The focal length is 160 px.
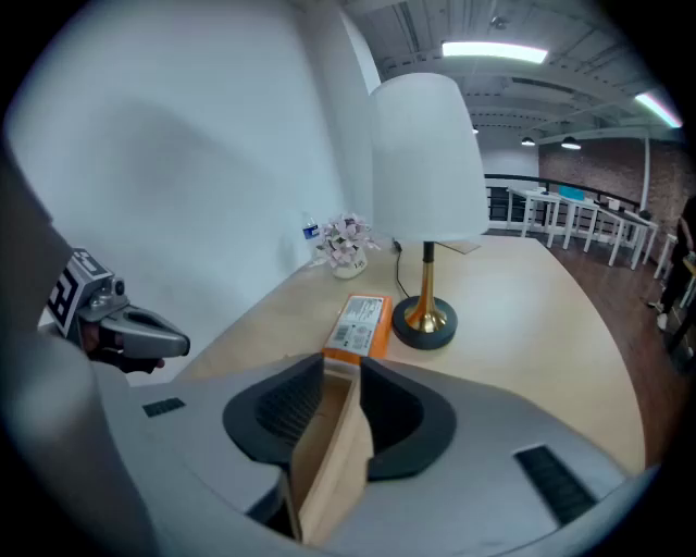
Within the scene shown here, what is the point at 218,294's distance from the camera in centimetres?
40.7

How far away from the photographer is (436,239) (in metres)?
0.149

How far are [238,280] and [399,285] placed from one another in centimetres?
48.9

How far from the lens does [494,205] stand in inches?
99.25

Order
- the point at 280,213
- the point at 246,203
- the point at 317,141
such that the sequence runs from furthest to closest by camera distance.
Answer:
the point at 317,141, the point at 280,213, the point at 246,203

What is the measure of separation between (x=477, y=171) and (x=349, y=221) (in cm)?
35.9

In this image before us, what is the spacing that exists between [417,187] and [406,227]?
42 mm

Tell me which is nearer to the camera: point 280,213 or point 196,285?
point 196,285

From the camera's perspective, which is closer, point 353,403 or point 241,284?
point 353,403

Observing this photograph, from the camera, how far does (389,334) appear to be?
31.2 centimetres

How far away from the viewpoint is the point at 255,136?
42.5cm

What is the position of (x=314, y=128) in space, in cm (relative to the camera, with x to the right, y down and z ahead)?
(-17.1, -76.1, 66.3)

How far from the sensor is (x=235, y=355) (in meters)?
0.338

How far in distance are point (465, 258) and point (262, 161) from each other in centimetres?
77.7

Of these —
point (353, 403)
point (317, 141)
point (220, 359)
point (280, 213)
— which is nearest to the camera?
point (353, 403)

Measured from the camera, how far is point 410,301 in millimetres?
343

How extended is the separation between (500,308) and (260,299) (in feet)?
2.265

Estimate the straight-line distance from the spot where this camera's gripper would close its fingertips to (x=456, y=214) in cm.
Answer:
16.1

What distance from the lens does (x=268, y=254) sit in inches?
21.76

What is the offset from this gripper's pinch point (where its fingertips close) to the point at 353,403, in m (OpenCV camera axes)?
(0.013, 0.088, 0.051)

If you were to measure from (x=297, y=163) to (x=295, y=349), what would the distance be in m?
0.716

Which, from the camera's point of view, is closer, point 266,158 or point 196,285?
point 196,285

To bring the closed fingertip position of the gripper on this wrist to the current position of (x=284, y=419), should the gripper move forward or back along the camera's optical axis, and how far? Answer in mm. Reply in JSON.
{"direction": "back", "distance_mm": 43}

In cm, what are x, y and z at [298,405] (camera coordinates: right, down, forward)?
(-2.7, 7.0, 7.5)

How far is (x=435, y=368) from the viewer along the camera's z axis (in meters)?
0.230

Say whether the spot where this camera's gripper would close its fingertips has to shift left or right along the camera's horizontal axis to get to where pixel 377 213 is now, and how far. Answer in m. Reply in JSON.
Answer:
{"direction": "right", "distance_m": 0.043}

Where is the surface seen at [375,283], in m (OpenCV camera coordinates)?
(0.080, 0.017, 0.475)
